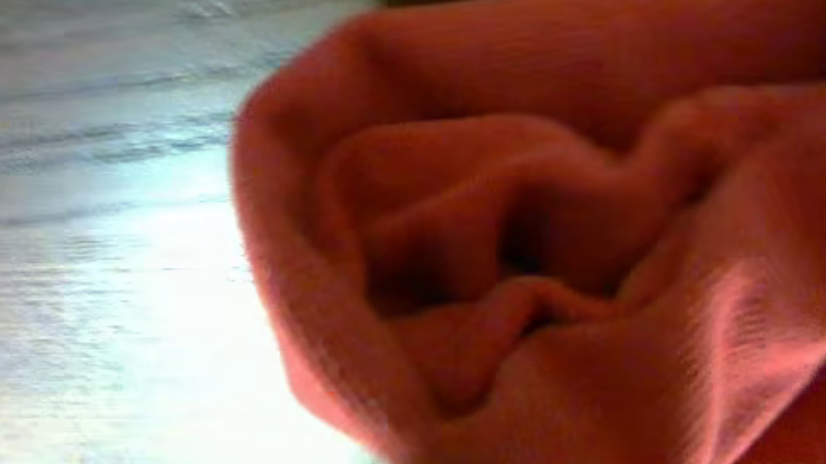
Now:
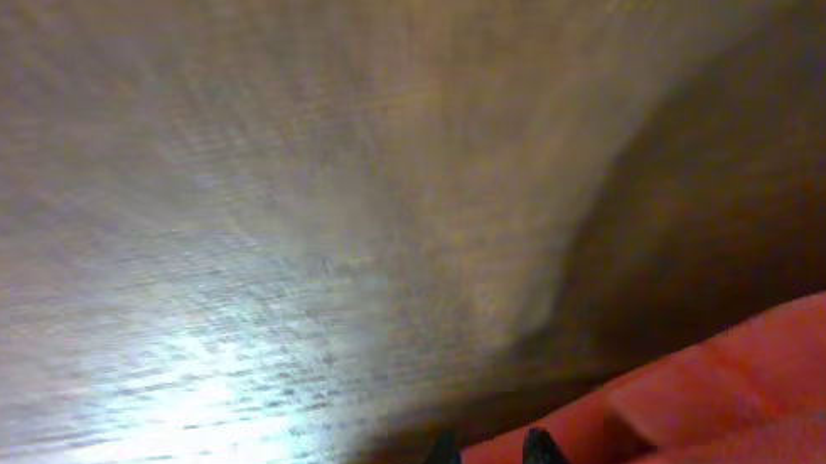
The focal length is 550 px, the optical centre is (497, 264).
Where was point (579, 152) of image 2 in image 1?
out of view
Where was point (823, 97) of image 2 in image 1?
out of view
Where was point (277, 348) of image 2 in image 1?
out of view
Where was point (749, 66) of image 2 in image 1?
out of view
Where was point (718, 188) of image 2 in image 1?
out of view
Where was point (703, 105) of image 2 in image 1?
out of view
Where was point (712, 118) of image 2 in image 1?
out of view
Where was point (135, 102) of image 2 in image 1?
out of view
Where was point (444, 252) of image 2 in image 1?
out of view
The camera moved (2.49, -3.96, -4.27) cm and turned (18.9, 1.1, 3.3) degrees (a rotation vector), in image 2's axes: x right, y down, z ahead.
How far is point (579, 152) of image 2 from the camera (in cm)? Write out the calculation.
In image 1: out of view, so can't triangulate
Depth by eye ≈ 9.1 cm
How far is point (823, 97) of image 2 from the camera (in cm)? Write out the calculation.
In image 1: out of view, so can't triangulate
Depth by eye ≈ 8.7 cm
